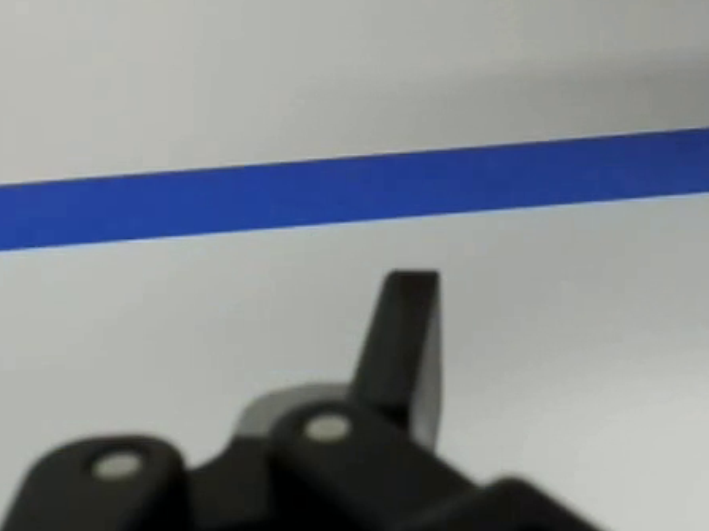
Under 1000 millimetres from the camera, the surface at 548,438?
yes
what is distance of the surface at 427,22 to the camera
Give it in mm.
It's 306 millimetres away.
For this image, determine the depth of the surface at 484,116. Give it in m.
Somewhere near 0.325 metres.
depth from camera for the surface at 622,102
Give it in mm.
The camera is 320 millimetres from the surface at 622,102.
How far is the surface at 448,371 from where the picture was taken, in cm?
The surface at 448,371 sits about 39.2 centimetres away.
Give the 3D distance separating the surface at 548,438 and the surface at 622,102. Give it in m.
About 0.142 metres.
